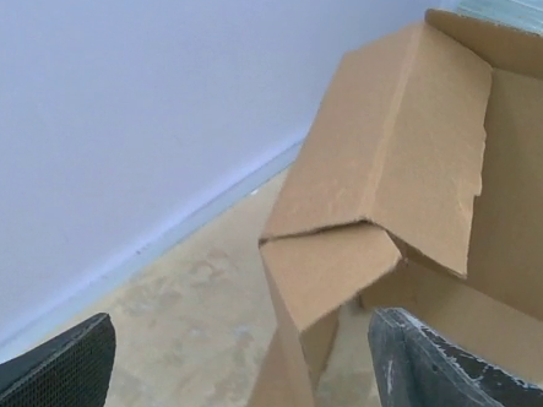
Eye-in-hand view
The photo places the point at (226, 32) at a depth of 57.0 centimetres.
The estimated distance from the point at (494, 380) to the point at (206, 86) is 53.3 centimetres.
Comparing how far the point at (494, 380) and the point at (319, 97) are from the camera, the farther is the point at (319, 97).
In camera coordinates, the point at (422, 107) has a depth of 29.8 centimetres.
